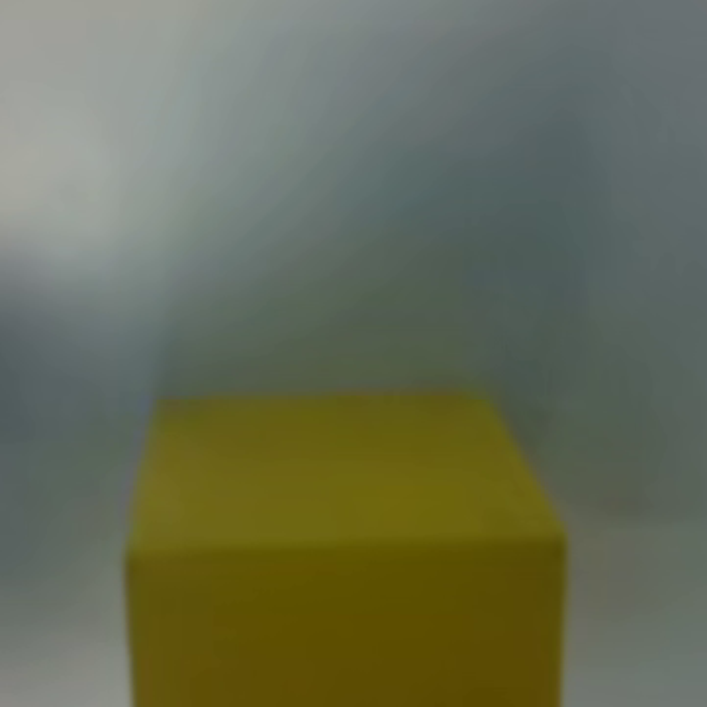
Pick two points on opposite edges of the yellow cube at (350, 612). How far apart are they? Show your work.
True span ≈ 3.9 cm
Endpoints: (128, 612), (563, 612)
Span in the image = 563 - 128 = 435 px
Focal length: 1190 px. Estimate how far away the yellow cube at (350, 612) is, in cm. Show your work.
Depth = focal length × true span / span in the image = 1190 × 3.9 / 435 = 10.7 cm
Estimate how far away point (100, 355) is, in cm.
14.4
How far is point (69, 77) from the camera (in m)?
0.135
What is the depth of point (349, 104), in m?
0.139
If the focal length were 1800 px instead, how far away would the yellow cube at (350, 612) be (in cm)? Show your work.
Depth = focal length × true span / span in the image = 1800 × 3.9 / 435 = 16.1 cm
